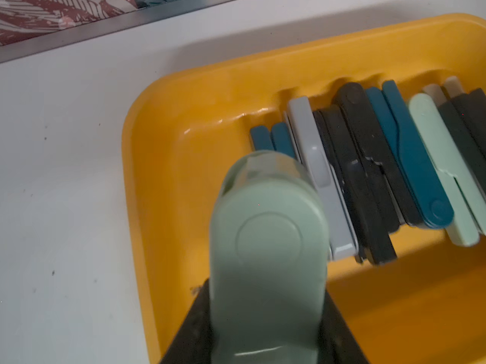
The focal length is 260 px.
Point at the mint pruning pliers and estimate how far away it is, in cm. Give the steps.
Pixel: (268, 237)
Edge pixels: (209, 263), (327, 265)
Size in the image = √((327 - 209)² + (265 - 263)²) = 118 px
Real size ≈ 3.3 cm
Depth = focal length × real size / size in the image = 260 × 3.3 / 118 = 7.3 cm
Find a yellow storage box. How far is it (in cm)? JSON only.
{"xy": [451, 317], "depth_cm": 21.4}
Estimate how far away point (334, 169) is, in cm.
23.0
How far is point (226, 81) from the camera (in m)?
0.222
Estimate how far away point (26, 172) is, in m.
0.247
